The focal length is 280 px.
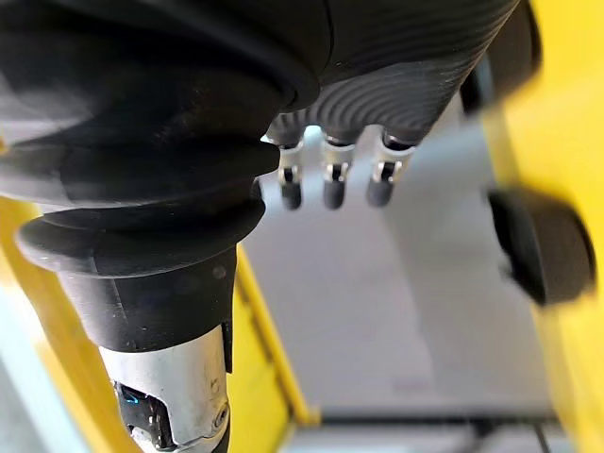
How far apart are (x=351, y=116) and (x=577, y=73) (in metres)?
0.171

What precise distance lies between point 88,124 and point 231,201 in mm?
30

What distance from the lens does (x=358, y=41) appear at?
6.5cm

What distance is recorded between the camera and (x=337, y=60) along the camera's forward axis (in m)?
0.070

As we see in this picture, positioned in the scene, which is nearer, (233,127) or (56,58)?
(56,58)

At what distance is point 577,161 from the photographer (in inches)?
7.47

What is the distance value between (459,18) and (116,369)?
4.75 inches

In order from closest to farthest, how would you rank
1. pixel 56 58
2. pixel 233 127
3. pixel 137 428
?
1. pixel 56 58
2. pixel 233 127
3. pixel 137 428

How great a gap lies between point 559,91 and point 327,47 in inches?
8.41

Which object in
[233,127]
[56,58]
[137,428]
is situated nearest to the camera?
[56,58]

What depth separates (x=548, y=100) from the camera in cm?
19.5

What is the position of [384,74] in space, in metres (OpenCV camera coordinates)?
(0.025, -0.046, 0.080)

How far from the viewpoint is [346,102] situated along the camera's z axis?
0.092 meters

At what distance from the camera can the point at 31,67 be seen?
3.7cm

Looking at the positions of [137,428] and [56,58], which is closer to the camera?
[56,58]

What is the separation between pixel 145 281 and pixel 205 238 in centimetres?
1.9

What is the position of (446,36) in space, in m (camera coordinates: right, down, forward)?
(0.035, -0.047, 0.066)

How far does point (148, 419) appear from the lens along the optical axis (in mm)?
79

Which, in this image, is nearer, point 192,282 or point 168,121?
point 168,121

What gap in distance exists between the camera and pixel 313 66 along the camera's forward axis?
6.4 cm

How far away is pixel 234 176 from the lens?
61mm

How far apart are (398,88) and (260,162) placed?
0.053 metres

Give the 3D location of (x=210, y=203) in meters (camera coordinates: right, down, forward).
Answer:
(-0.018, -0.008, 0.062)
